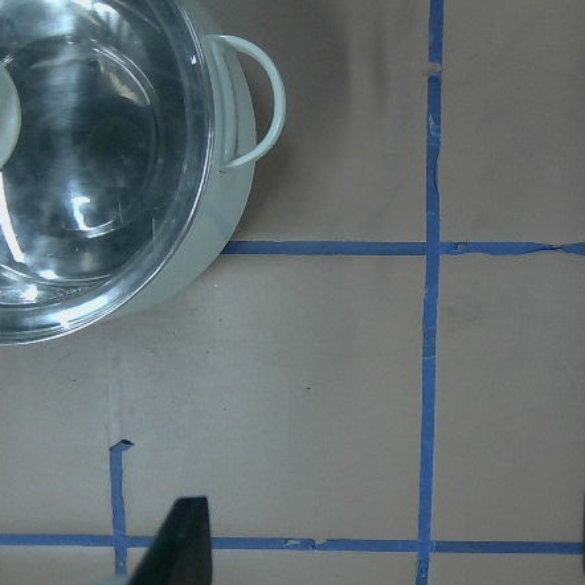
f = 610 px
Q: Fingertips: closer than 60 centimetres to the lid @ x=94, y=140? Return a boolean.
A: true
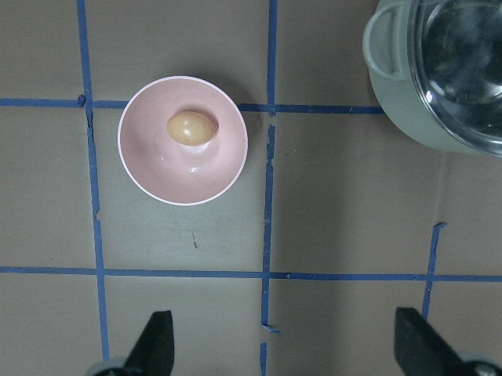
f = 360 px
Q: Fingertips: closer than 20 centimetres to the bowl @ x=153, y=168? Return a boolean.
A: false
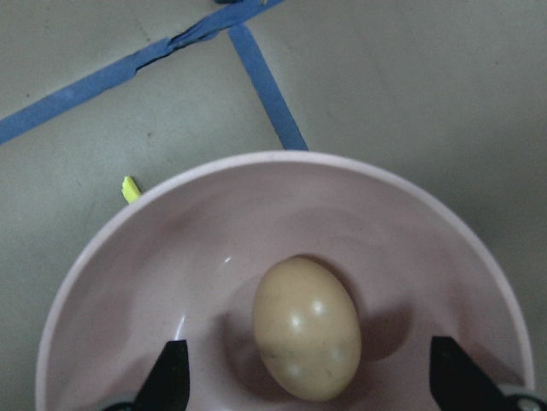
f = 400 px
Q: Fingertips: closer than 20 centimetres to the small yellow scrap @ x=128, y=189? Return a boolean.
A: true
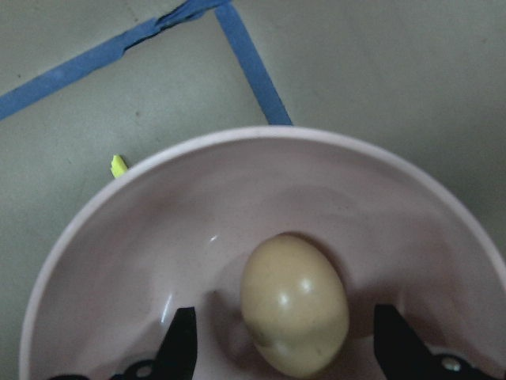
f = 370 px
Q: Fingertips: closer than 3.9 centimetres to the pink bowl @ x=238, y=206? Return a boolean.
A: false
